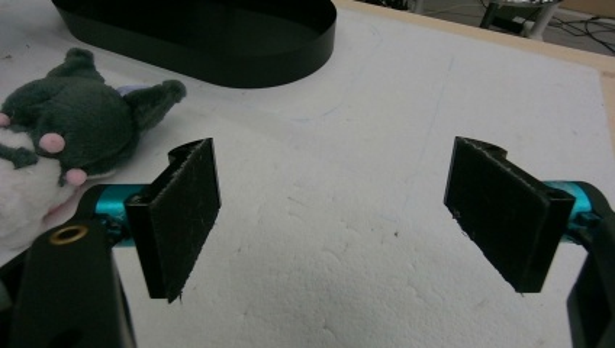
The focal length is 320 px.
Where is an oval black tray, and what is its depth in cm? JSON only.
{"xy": [242, 44], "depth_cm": 30.3}
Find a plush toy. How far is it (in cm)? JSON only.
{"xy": [73, 122], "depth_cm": 16.3}
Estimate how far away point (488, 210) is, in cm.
8.8
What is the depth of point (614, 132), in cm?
23.2
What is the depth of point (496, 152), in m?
0.092
